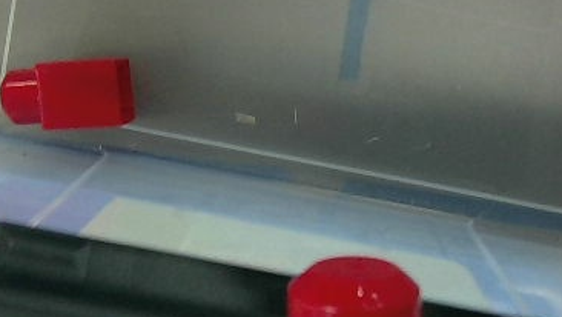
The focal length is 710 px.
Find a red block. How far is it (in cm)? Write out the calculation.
Position in the image: (77, 94)
Edges: (0, 98), (132, 91)
Span in pixels = √((132 - 0)² + (98 - 91)²) = 132 px
True span ≈ 6.1 cm
Distance from the camera = focal length · true span / span in pixels = 710 · 6.1 / 132 = 32.8 cm
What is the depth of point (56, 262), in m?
0.20
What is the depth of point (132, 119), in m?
0.35
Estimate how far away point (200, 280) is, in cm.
20.3
